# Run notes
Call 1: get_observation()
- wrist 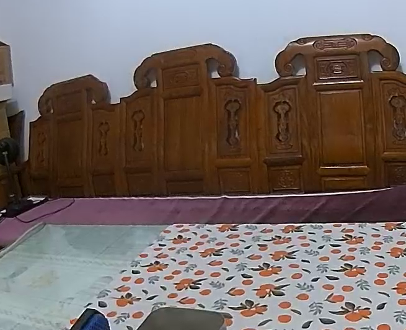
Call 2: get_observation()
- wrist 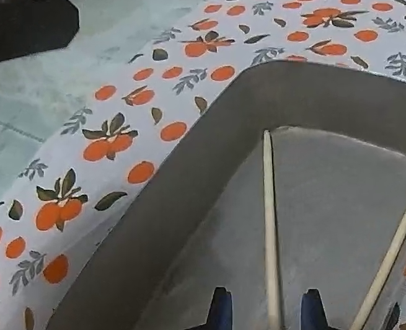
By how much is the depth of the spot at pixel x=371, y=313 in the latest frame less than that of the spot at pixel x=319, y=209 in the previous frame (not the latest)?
1.13 m.

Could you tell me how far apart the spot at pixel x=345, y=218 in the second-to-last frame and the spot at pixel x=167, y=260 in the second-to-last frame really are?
0.65 m.

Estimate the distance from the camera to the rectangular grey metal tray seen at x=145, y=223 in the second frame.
0.18 m.

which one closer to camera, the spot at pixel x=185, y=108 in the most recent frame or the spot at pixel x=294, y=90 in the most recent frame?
The spot at pixel x=294, y=90 in the most recent frame.

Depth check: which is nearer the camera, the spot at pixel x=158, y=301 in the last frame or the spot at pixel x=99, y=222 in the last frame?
The spot at pixel x=158, y=301 in the last frame.

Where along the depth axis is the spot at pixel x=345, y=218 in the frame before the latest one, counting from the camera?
1.18 m.

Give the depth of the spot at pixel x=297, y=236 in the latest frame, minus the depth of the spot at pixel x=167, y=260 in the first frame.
-0.64 m.

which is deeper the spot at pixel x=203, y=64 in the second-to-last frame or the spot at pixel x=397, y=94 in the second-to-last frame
The spot at pixel x=203, y=64 in the second-to-last frame.

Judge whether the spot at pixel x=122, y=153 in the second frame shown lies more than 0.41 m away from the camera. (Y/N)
N.

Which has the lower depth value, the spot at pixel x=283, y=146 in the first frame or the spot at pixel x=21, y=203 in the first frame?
The spot at pixel x=283, y=146 in the first frame.

